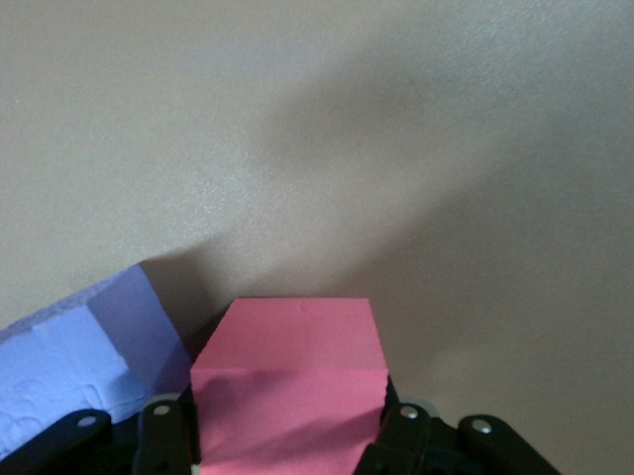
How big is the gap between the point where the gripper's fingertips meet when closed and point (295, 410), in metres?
0.05

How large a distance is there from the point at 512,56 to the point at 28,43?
7.61 inches

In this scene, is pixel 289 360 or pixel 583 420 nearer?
pixel 289 360

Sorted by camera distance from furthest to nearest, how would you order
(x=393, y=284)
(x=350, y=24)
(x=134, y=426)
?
(x=393, y=284), (x=350, y=24), (x=134, y=426)

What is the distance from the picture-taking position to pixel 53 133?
6.37 inches

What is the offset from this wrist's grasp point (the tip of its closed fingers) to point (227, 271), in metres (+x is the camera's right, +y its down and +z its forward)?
(-0.031, -0.049, 0.006)

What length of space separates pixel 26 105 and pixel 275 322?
13.9cm

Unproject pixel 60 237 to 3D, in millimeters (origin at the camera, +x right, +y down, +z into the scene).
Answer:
(-117, -2, 171)

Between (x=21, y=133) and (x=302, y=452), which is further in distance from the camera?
(x=21, y=133)

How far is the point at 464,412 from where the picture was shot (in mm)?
178

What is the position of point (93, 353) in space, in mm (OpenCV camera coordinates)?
(-74, 37, 124)

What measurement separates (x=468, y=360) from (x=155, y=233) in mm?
151

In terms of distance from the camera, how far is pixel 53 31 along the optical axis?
154 mm

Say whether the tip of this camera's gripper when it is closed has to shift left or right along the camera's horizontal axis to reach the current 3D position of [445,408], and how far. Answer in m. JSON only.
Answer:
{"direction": "right", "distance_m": 0.069}

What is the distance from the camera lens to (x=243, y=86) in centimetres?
15.4

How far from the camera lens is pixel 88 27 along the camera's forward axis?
15.3cm

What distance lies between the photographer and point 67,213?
169 millimetres

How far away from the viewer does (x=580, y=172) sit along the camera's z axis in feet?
0.51

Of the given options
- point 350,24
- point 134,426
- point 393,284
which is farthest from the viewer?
point 393,284

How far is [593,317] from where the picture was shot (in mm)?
165

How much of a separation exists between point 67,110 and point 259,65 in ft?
0.27

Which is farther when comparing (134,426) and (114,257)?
(114,257)

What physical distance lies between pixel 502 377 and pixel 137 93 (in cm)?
20.1

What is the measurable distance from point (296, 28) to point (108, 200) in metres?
0.11

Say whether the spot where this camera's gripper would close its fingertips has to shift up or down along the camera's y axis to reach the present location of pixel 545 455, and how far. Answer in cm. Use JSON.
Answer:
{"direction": "down", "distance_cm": 3.9}

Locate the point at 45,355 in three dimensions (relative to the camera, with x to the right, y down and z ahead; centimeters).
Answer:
(-8.4, 3.5, 11.6)

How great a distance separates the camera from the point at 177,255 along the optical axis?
17.0 centimetres
